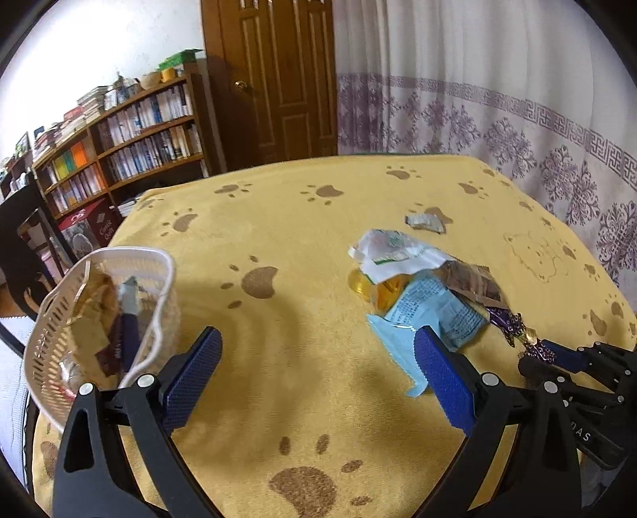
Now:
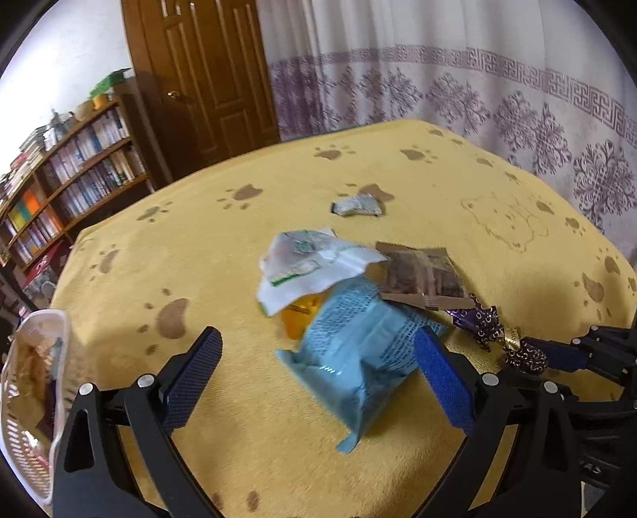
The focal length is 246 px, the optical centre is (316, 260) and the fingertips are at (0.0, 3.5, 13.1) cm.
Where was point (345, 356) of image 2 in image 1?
[428, 319]
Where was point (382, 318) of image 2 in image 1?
[449, 301]
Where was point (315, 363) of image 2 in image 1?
[403, 324]
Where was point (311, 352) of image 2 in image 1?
[401, 315]
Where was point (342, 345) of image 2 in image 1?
[425, 312]
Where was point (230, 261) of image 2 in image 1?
[317, 244]
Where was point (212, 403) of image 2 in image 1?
[298, 355]
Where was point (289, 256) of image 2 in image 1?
[384, 246]
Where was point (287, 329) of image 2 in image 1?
[378, 300]
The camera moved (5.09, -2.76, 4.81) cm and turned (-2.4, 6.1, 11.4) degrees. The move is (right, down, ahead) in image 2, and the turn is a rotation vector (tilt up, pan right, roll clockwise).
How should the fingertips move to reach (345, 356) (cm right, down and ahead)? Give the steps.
In image 1: (428, 319)
Lens distortion: small
Without the rotation = (428, 319) rotated by (2.4, -6.1, -11.4) degrees = (405, 286)
Shift in y = 286 - 356 = -70 px
Pixels from centre = 286 - 260 = 26 px
Depth = (focal length · move down - pixels from centre · move ahead) / shift = (246 · (-2.76) - 26 · 4.81) / (-70) = (-678.96 - 125.06) / (-70) = -804.02 / (-70) = 11.5 cm
Right of the camera ≈ 1.5 cm
Down from the camera ≈ 4.7 cm
From the fingertips = (right, down, depth) - fingertips = (1.5, 4.7, 11.5) - (0.0, 3.5, 13.1) = (1.5, 1.2, -1.6) cm
Would the fingertips close on that exact spot? yes
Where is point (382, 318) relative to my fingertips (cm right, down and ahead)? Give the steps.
In image 1: (449, 301)
Lens distortion: significant, but it mostly cancels in the depth
Without the rotation = (449, 301) rotated by (2.4, -6.1, -11.4) degrees = (421, 266)
Shift in y = 266 - 318 = -52 px
Pixels from centre = 266 - 260 = 6 px
Depth = (focal length · move down - pixels from centre · move ahead) / shift = (246 · (-2.76) - 6 · 4.81) / (-52) = (-678.96 - 28.86) / (-52) = -707.82 / (-52) = 13.6 cm
Right of the camera ≈ 3.9 cm
Down from the camera ≈ 3.4 cm
From the fingertips = (right, down, depth) - fingertips = (3.9, 3.4, 13.6) - (0.0, 3.5, 13.1) = (3.9, -0.1, 0.5) cm
Would the fingertips close on that exact spot? maybe
